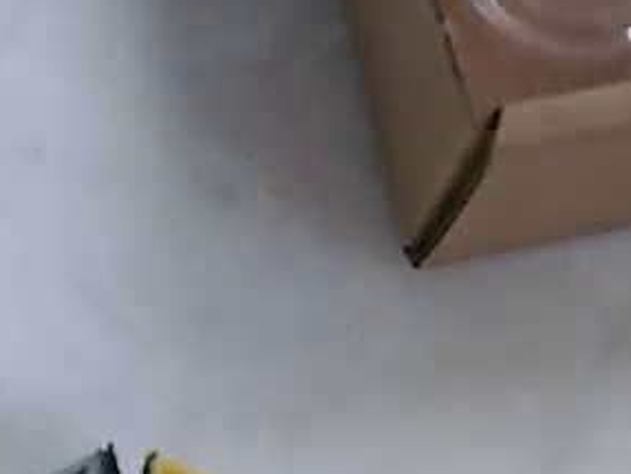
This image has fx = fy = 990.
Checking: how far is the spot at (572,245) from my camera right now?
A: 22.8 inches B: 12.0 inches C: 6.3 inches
C

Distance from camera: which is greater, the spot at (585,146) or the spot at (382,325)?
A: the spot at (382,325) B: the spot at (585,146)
A

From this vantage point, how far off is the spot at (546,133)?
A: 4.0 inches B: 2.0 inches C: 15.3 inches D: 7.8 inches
A

